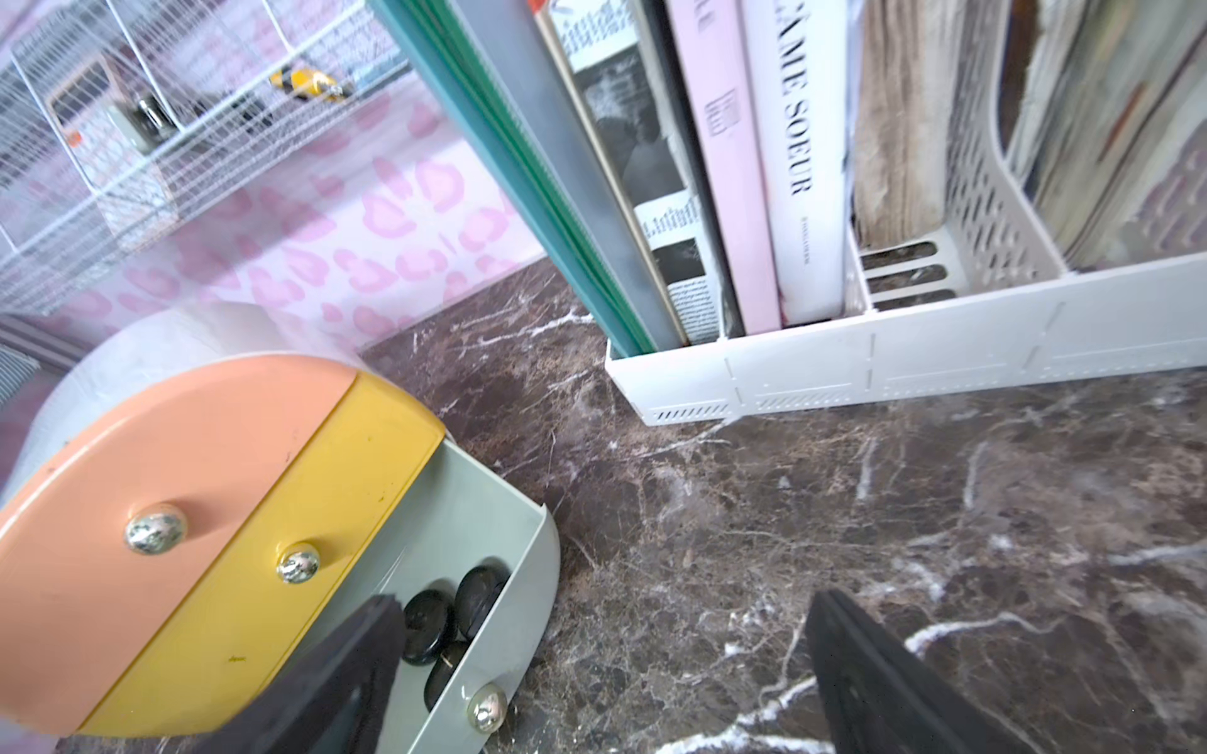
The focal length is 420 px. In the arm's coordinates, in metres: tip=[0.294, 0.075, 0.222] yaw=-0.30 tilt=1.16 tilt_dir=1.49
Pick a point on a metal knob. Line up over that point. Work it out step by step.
Metal knob: pixel (157, 529)
Where the gripper would land: (757, 683)
Error right in the image ≈ -0.242 m
Error up in the image ≈ 0.050 m
Image right, in the arm's axes = (cos(yaw), sin(yaw)) = (cos(-0.30), sin(-0.30)) = (0.955, -0.296)
Image up, in the arm's axes = (-sin(yaw), cos(yaw)) = (0.296, 0.955)
Move = error right * image right + error up * image up = -0.242 * (0.955, -0.296) + 0.050 * (0.296, 0.955) = (-0.216, 0.119) m
New position = tip + move = (0.294, 0.075) + (-0.216, 0.119) = (0.078, 0.194) m
Length of the move = sqrt((-0.216)^2 + 0.119^2) = 0.247 m
Already lined up (within 0.02 m)? 0.247 >= 0.02, so no
